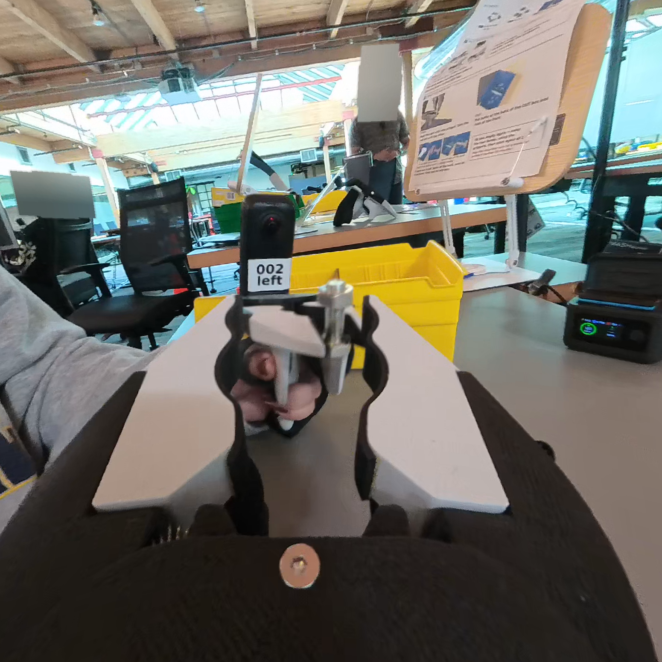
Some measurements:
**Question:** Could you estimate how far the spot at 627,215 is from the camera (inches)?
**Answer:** 82.5in

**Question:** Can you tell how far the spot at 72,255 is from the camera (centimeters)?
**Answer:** 215.0cm

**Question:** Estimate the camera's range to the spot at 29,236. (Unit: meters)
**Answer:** 1.901m

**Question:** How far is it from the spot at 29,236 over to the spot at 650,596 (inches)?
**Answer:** 106.5in

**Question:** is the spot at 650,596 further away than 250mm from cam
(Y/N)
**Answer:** N

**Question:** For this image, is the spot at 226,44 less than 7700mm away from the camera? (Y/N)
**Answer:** Y

